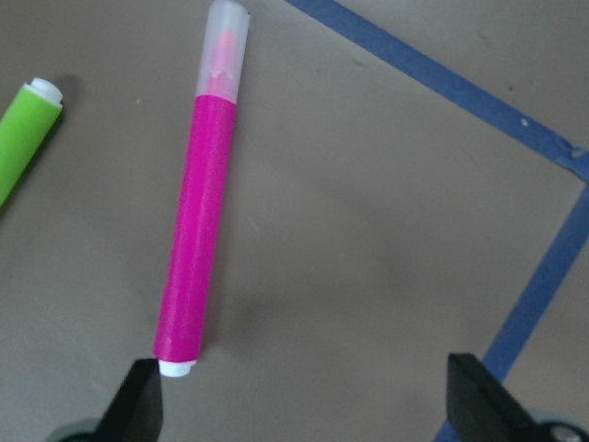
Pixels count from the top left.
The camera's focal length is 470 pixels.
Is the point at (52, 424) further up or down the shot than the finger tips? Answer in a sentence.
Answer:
The point at (52, 424) is further down in the shot.
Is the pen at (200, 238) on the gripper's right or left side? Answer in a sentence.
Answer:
From the hand's current position, the pen at (200, 238) is to the left.
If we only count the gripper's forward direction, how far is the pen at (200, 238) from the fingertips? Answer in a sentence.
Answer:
Counting only the direction the gripper points, the pen at (200, 238) is ahead of the jaw tips by 0.9 centimetres.
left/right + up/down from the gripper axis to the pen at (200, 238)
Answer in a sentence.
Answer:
Aligning the claw with the pen at (200, 238) in the end effector's frame takes 3.5 centimetres left and 4.3 centimetres up.
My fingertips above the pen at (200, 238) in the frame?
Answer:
No.
